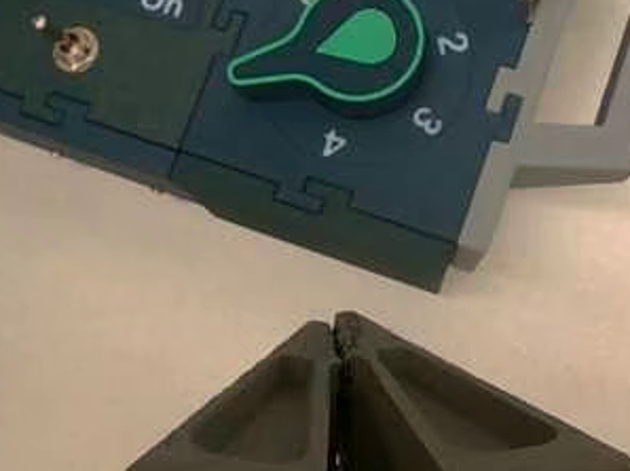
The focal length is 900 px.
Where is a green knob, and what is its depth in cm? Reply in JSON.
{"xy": [354, 43], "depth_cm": 28.8}
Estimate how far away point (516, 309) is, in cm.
36.9
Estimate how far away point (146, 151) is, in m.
0.316
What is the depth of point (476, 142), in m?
0.297
